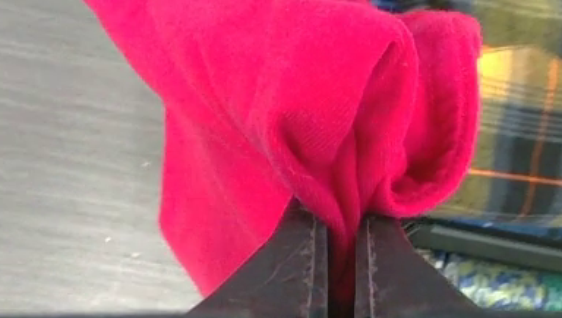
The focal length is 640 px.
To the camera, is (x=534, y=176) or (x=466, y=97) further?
(x=534, y=176)

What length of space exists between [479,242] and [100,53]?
0.306m

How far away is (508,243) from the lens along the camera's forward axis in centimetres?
45.8

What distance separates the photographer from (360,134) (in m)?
0.117

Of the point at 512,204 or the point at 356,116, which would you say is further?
the point at 512,204

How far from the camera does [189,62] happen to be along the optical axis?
0.147 m

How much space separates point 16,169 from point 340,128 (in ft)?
1.298

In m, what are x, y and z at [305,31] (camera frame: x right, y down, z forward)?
(0.005, -0.024, 0.118)

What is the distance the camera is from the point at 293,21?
12.2 centimetres

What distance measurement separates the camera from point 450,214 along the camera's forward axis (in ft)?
1.100

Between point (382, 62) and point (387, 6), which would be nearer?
point (382, 62)

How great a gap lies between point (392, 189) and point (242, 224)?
0.186ft

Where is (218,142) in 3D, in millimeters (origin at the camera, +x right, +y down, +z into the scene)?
(-15, -4, 157)

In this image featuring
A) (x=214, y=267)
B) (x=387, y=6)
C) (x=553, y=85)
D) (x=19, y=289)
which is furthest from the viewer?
(x=19, y=289)

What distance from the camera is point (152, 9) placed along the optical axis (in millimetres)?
159

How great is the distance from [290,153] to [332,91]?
1.4 centimetres

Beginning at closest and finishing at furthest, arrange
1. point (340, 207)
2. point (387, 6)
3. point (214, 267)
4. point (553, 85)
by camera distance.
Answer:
point (340, 207) < point (214, 267) < point (553, 85) < point (387, 6)

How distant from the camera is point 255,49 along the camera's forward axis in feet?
0.427

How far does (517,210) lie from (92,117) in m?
0.297

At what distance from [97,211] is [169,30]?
338mm

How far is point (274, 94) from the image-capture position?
11.7cm

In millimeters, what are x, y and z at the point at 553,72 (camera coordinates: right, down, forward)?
(146, -46, 322)

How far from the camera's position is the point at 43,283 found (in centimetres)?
46.2
